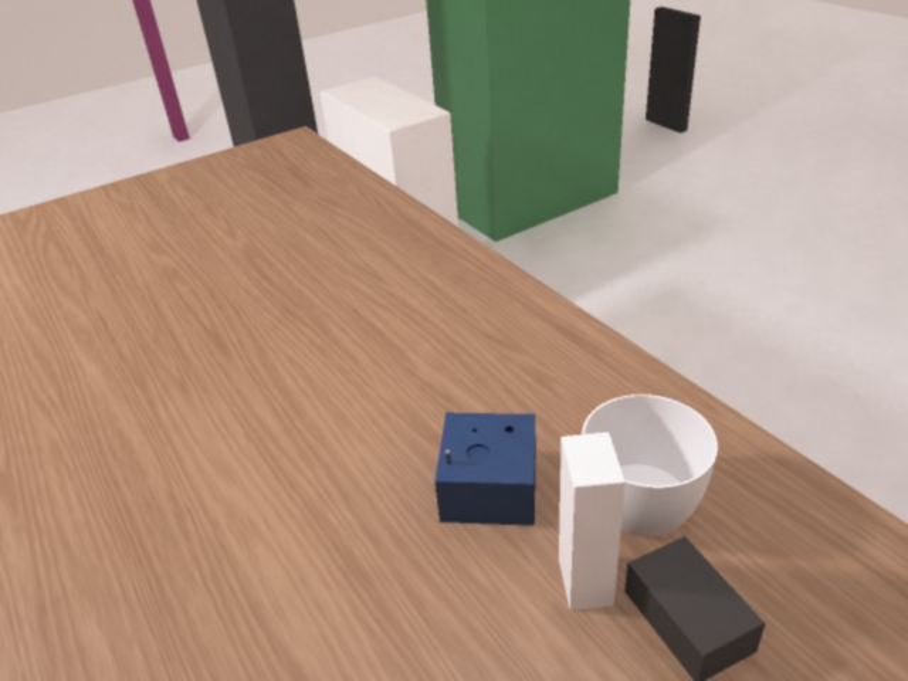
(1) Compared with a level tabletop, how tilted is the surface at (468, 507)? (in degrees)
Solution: 90
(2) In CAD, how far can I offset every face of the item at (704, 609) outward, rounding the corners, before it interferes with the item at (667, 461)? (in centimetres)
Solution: 2.2
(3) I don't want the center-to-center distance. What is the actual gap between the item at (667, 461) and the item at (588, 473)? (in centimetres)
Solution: 2.0
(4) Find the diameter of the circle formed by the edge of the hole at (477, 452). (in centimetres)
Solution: 2.2
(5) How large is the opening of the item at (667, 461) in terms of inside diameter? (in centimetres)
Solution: 11.2
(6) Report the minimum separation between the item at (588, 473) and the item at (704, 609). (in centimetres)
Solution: 1.2
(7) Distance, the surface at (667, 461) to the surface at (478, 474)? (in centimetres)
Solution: 19.1
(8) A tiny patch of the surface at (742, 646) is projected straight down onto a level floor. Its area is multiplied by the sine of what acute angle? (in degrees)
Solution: 0
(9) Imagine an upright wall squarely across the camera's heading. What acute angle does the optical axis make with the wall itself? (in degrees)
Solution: 53
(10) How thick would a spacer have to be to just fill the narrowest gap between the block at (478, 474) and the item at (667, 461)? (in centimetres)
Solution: 4.3
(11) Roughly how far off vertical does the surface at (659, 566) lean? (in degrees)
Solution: 90
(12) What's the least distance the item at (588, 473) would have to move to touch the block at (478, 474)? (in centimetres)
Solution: 4.2
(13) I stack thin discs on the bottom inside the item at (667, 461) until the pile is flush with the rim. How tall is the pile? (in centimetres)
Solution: 7.8
